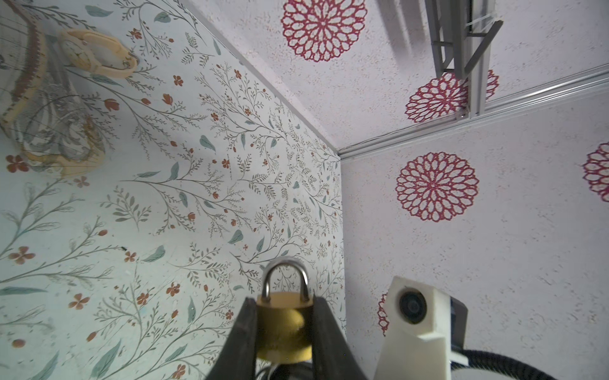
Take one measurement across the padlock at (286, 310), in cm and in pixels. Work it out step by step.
Physical size ≈ 2.2 cm
Edge pixels: (257, 310), (312, 311)
Size in pixels = √((312 - 257)² + (311 - 310)²) = 55 px
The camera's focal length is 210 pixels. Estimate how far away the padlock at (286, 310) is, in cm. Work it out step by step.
Depth = focal length × physical size / size in pixels = 210 × 2.2 / 55 = 8.4 cm
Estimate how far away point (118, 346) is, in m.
0.23
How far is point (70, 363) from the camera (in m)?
0.20
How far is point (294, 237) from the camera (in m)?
0.51
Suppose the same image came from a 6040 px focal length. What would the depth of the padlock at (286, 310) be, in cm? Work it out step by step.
Depth = focal length × physical size / size in pixels = 6040 × 2.2 / 55 = 241.6 cm
